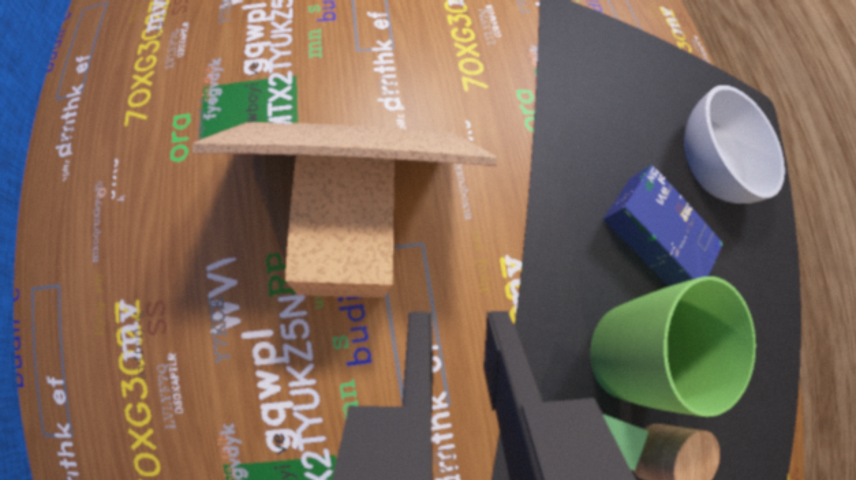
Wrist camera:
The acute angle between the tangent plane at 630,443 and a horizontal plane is 0°.
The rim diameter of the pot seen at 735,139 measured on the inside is 12 centimeters.
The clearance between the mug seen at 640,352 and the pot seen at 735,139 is 12 centimeters.
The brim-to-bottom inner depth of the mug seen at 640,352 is 9 centimeters.
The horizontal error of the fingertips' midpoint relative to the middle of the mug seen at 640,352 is 19 centimeters.
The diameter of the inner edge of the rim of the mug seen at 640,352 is 9 centimeters.
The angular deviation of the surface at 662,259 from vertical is 1°.
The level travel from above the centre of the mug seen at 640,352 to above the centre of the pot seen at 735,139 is 24 centimeters.
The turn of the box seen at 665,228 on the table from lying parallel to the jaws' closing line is 41°.
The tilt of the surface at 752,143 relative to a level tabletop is 74°.
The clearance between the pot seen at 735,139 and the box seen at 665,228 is 5 centimeters.
